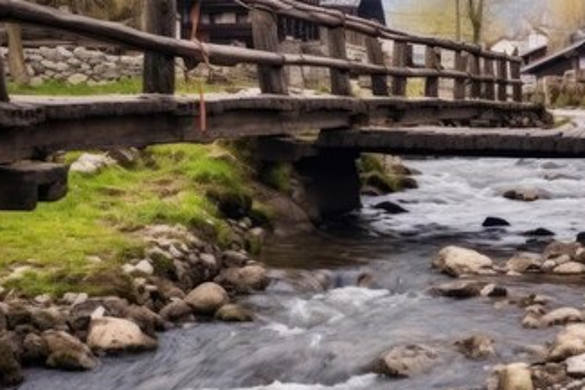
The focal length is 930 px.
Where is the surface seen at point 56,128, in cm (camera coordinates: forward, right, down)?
(520, -132, -37)

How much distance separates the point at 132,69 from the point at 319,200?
1266cm

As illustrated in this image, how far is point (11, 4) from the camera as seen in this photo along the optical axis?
441cm

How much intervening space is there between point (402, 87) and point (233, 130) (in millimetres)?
7000

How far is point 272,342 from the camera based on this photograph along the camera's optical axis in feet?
21.6

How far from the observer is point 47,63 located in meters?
22.5

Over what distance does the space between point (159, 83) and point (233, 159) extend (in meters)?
5.04

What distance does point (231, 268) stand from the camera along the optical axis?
28.5 feet

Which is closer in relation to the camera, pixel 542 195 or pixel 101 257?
pixel 101 257

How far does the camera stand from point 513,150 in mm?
10333

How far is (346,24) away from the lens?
10844 mm

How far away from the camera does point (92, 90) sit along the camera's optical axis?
803 inches

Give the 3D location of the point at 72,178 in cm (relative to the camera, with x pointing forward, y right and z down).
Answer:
(1019, -240, -18)

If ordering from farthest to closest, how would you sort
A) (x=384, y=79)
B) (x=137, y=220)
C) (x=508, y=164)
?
1. (x=508, y=164)
2. (x=384, y=79)
3. (x=137, y=220)

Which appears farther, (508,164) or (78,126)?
(508,164)

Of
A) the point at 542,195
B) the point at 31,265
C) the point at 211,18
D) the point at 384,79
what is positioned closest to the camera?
the point at 31,265

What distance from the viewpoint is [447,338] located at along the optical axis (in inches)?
248

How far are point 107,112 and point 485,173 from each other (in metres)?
13.6

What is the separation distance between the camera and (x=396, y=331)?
21.9 ft

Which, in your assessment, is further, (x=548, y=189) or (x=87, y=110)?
(x=548, y=189)

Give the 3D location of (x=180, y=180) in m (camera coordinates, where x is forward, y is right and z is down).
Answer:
(10.57, -1.27, -0.17)

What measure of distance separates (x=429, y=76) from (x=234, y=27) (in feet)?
51.1

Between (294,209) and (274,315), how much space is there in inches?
171
